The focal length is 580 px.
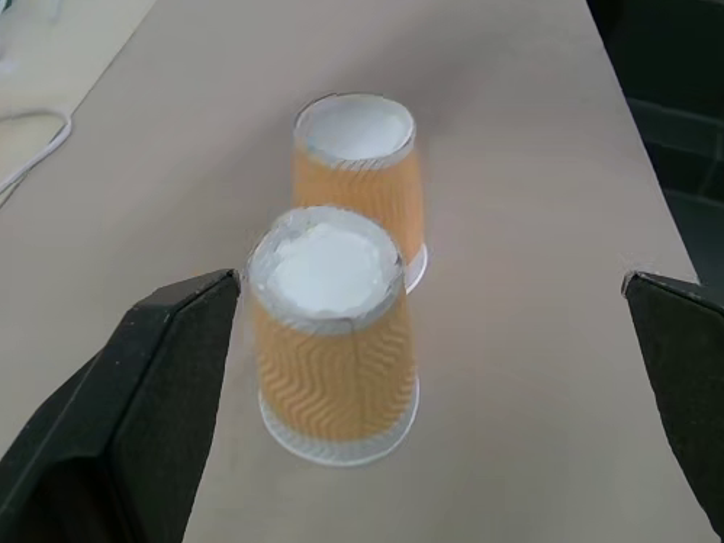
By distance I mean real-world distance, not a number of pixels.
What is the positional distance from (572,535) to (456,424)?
6.0 centimetres

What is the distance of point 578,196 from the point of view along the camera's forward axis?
336 mm

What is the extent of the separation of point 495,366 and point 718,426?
0.619 ft

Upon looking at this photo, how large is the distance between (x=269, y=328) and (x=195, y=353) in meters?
0.109

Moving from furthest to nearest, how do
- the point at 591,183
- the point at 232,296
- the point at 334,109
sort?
1. the point at 591,183
2. the point at 334,109
3. the point at 232,296

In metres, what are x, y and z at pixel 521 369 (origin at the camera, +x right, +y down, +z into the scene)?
(0.073, 0.045, 0.260)

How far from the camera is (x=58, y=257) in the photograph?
0.316m

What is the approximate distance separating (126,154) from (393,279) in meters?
0.262

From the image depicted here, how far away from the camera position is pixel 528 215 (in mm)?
326

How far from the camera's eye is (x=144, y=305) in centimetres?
8.1

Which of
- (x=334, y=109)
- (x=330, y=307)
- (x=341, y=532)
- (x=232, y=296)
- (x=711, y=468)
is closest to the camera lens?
(x=711, y=468)

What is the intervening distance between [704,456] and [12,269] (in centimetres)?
33.3

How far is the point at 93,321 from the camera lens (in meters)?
0.287

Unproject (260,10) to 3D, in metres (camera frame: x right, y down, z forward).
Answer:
(-0.091, -0.235, 0.509)

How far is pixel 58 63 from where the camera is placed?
45.7 cm

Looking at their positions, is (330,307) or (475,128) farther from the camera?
(475,128)

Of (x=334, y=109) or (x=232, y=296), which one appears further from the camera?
(x=334, y=109)

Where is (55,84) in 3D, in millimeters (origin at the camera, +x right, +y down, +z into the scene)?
(-233, -142, 436)

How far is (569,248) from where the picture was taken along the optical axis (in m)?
0.308

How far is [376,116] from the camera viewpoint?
251 mm

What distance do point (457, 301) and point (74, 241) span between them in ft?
0.704

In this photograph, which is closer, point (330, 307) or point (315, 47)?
point (330, 307)

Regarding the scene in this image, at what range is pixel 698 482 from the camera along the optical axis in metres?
0.079
